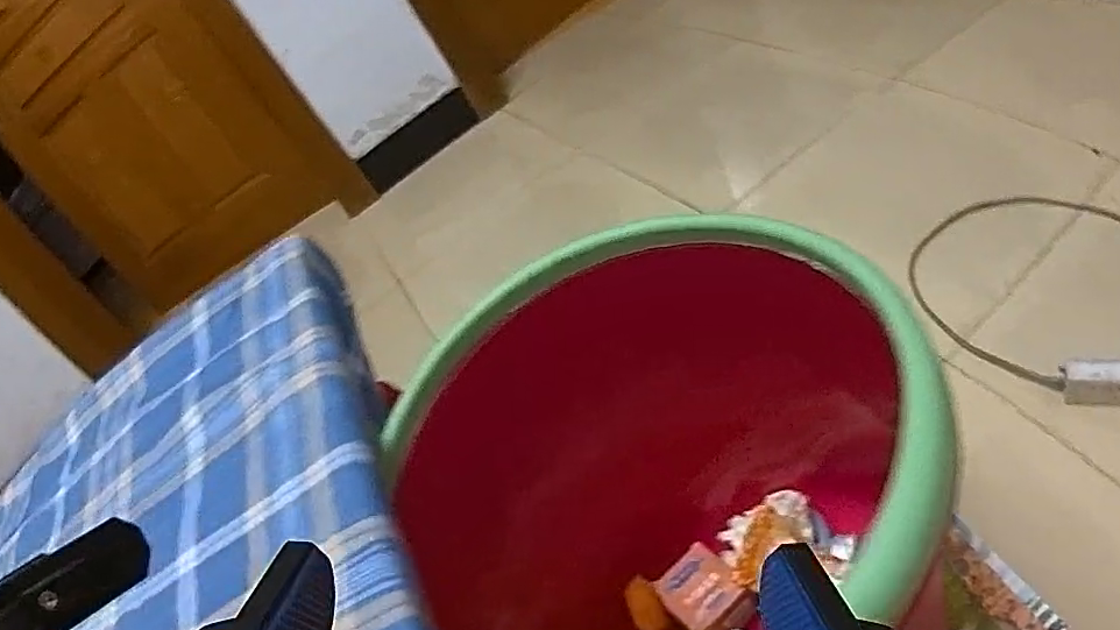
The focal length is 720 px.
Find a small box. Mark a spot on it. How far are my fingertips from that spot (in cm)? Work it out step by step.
Where the fingertips would meet: at (559, 561), depth ≈ 12.9 cm
Small box: at (708, 604), depth ≈ 41.0 cm
Forward = object depth - fingertip depth = 41.0 - 12.9 = 28.1 cm
Right of the fingertips ≈ 9.2 cm
Down from the fingertips ≈ 10.9 cm
Total distance = √(forward² + right² + down²) = √(28.1² + 9.2² + 10.9²) = 31.5 cm
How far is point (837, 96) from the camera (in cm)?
125.9
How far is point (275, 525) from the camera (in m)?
0.285
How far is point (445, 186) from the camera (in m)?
1.767
